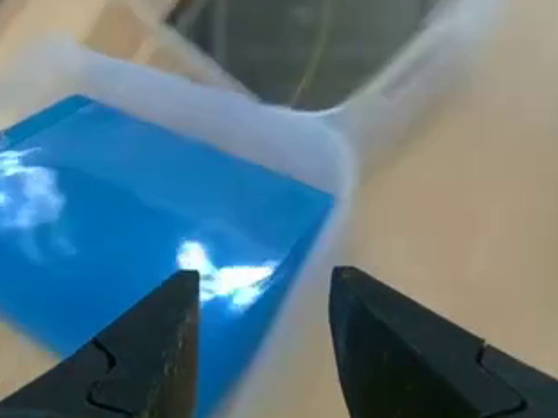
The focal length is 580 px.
- For this image, is the camera closer to the point at (499, 377) or not, when compared with the point at (449, 95)?
(A) No (B) Yes
- (B) Yes
- For this image, is the camera closer to the point at (149, 67) or not, when compared with the point at (514, 322)?
(A) No (B) Yes
- (A) No
- For this image, is the camera closer to the dark jewel case @ (325, 8) or not, when compared with the point at (90, 280)?
(A) No (B) Yes
- (A) No
- For this image, is the camera closer to the point at (465, 61) or not, when compared with the point at (544, 239)?
(A) No (B) Yes
- (A) No
- What's the spatial distance between the point at (149, 67) and the dark jewel case @ (325, 8)?
(A) 3 centimeters (B) 6 centimeters (C) 12 centimeters
- (C) 12 centimeters
- How far is the point at (90, 280) located from the point at (465, 61)?
(A) 24 centimeters (B) 7 centimeters (C) 46 centimeters (D) 13 centimeters
- (A) 24 centimeters
- Measure how far the point at (514, 322) and the point at (544, 239) are from each other.
(A) 4 centimeters (B) 11 centimeters (C) 18 centimeters (D) 7 centimeters
- (A) 4 centimeters
